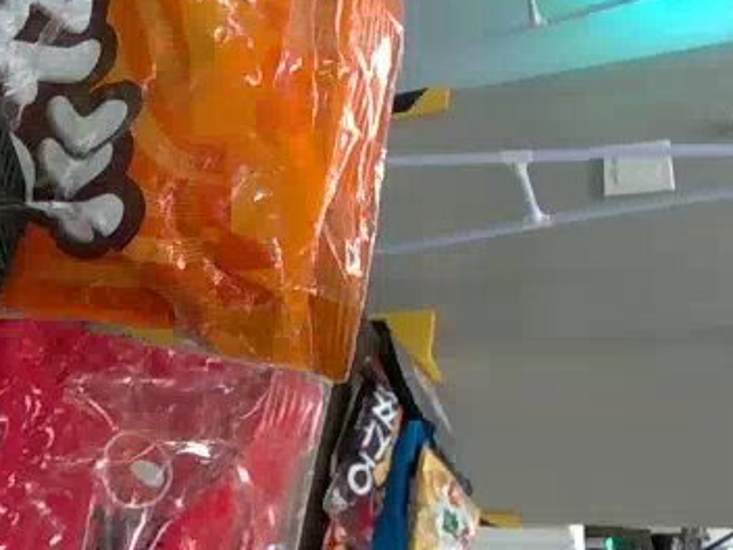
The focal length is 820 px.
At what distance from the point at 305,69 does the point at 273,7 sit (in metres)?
0.017

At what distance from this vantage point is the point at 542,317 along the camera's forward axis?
1.412 m

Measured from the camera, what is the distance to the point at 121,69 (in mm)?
176

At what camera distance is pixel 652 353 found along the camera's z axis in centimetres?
136.5

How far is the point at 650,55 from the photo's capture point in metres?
1.616

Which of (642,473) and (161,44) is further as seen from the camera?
(642,473)

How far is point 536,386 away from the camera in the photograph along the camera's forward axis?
1485 mm

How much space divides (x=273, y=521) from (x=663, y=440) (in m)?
1.536

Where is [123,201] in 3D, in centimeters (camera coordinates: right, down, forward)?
(-5.1, -1.5, 16.8)

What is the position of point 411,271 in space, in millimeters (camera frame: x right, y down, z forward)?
(79, -8, 1526)

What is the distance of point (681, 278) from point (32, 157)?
130.9 cm

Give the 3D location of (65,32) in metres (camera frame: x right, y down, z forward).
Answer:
(-0.069, -0.056, 0.179)

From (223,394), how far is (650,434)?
151.7 centimetres

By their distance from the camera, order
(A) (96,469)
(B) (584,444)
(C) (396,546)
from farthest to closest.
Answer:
(B) (584,444), (C) (396,546), (A) (96,469)

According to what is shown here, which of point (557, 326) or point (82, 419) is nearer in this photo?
point (82, 419)

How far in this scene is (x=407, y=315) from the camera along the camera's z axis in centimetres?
149.5

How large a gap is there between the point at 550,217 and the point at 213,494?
1264 mm

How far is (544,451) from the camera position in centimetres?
168.2

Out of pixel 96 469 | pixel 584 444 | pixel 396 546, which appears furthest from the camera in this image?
pixel 584 444

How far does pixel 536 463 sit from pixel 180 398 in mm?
1658

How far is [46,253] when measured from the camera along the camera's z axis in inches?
6.51

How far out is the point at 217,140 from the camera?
0.172m

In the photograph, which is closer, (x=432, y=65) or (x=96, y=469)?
(x=96, y=469)
